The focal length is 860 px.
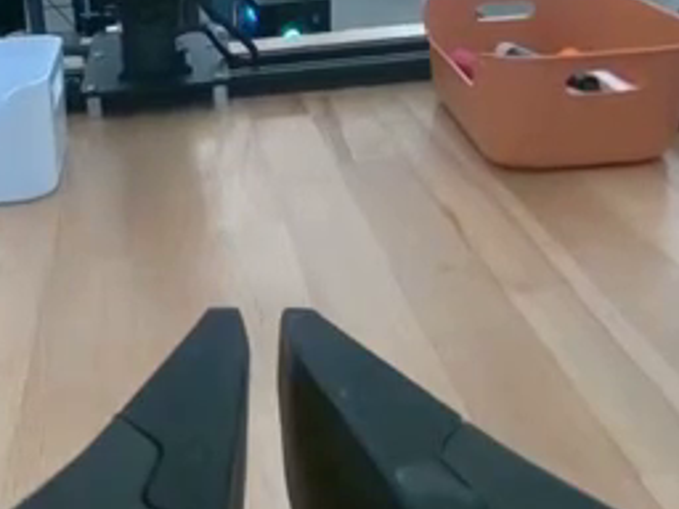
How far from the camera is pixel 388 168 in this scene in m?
0.542

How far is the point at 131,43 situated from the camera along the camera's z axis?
696mm

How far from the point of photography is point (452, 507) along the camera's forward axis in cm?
6.6

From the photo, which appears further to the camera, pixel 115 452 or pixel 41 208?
pixel 41 208

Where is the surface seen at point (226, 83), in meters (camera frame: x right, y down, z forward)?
(-0.097, -0.146, 0.726)

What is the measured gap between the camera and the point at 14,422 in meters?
0.332

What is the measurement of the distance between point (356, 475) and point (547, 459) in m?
0.260

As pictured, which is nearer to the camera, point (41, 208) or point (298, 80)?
point (41, 208)

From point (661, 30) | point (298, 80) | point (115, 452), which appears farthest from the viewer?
point (298, 80)

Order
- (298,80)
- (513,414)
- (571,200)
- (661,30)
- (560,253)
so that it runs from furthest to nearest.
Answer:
1. (298,80)
2. (661,30)
3. (571,200)
4. (560,253)
5. (513,414)

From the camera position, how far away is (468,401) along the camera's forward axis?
0.348m

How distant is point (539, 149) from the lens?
591mm

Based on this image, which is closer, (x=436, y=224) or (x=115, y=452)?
(x=115, y=452)

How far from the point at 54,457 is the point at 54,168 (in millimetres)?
275

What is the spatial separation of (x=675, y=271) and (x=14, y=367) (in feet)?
0.987

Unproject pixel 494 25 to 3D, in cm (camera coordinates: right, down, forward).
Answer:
(12.4, -19.1, 74.4)

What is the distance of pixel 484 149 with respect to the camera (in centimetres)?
60.9

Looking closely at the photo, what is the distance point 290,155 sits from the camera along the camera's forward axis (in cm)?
56.5

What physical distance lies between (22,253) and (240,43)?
1.265ft

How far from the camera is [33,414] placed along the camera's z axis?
0.336 meters

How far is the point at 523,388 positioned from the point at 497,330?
38 mm

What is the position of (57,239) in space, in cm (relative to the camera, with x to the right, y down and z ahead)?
(-16.0, -0.8, 47.0)

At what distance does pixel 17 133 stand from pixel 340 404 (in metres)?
0.508
